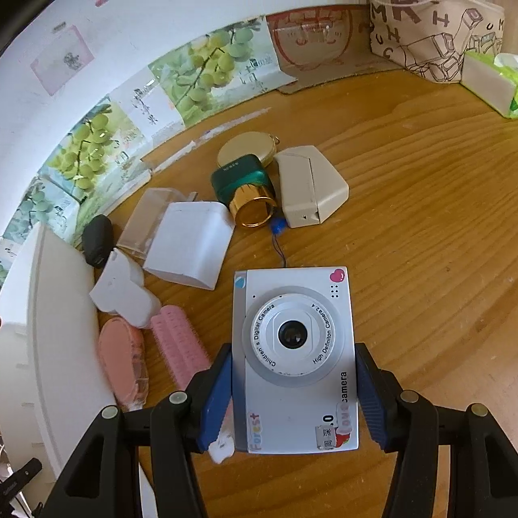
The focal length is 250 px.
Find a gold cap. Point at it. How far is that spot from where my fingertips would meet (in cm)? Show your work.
Where the fingertips would meet: at (296, 352), depth: about 12.9 cm
Gold cap: at (251, 206), depth: about 15.5 cm
Ahead = object depth - fingertip depth = 15.5 - 12.9 = 2.6 cm
Right of the fingertips: about -2.9 cm
Down from the fingertips: about -8.7 cm
Total distance = sqrt(ahead^2 + right^2 + down^2) = sqrt(2.6^2 + (-2.9)^2 + (-8.7)^2) = 9.5 cm
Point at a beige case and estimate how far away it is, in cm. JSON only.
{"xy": [314, 189], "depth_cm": 15.3}
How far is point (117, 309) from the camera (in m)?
0.16
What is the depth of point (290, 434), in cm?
9.3
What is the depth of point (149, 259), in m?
0.15
